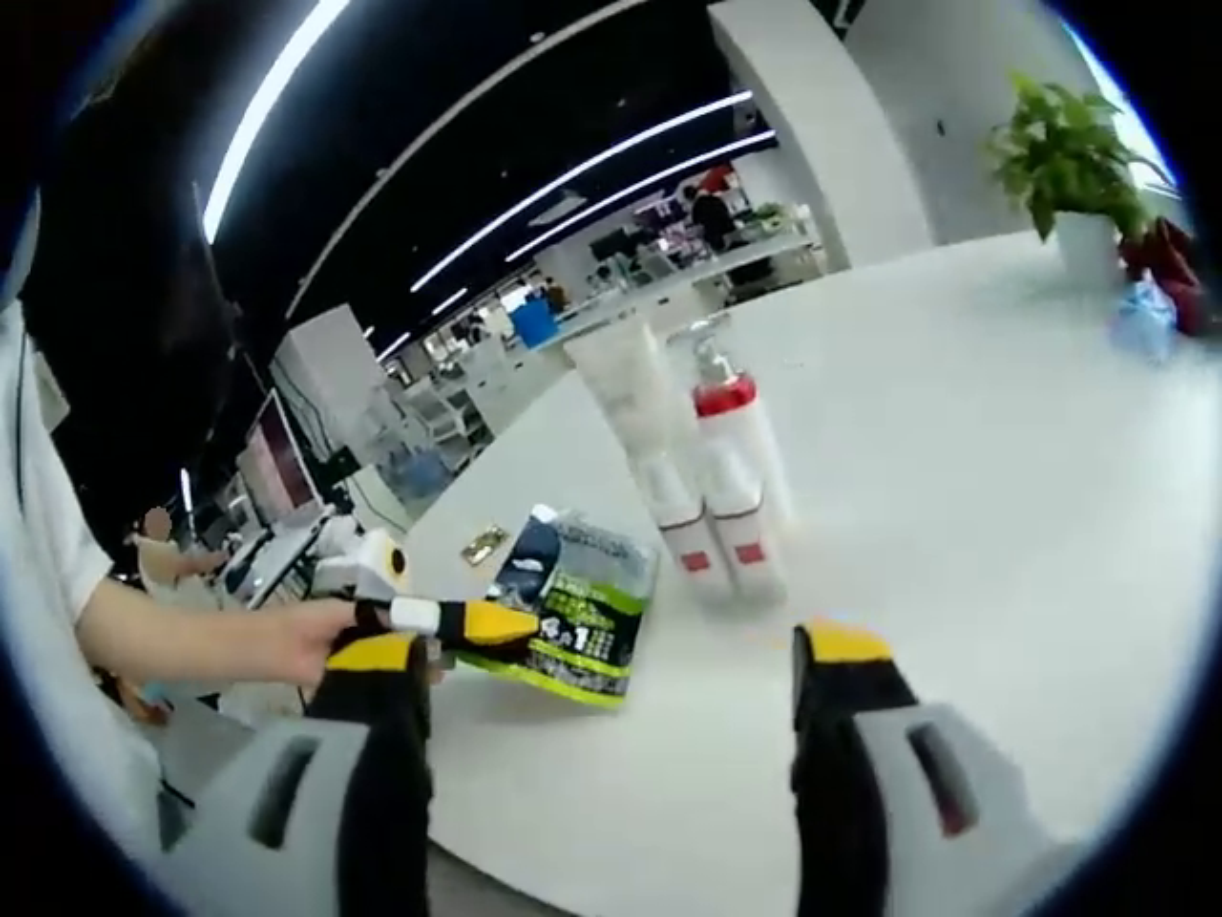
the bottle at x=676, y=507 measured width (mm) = 27
